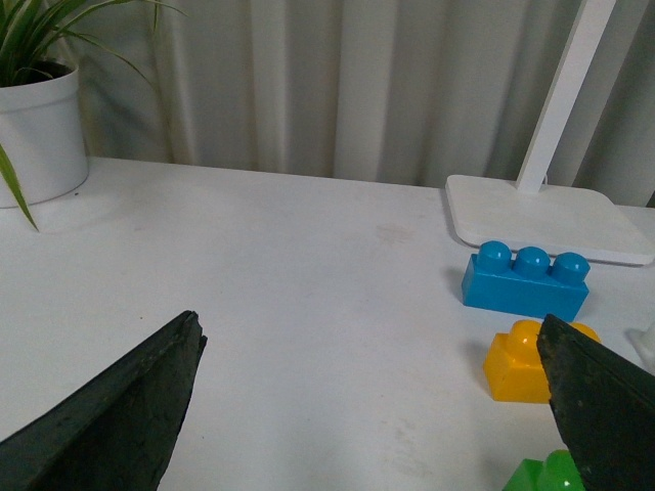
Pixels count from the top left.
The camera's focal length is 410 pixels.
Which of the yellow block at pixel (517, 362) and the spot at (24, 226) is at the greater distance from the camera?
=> spot at (24, 226)
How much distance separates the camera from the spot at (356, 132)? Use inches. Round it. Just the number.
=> 25
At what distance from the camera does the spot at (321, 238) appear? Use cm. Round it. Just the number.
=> 47
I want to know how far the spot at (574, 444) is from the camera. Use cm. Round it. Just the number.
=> 9
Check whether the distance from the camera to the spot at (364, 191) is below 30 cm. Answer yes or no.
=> no
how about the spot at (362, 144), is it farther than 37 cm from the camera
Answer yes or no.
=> yes
